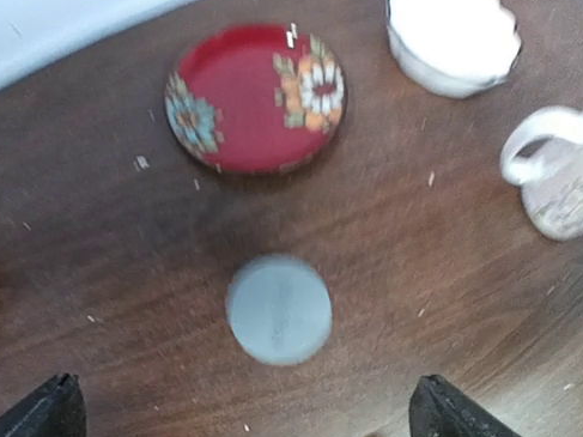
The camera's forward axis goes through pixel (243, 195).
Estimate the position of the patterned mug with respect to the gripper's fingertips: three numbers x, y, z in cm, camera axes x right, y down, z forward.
(24.2, -6.4, 14.4)
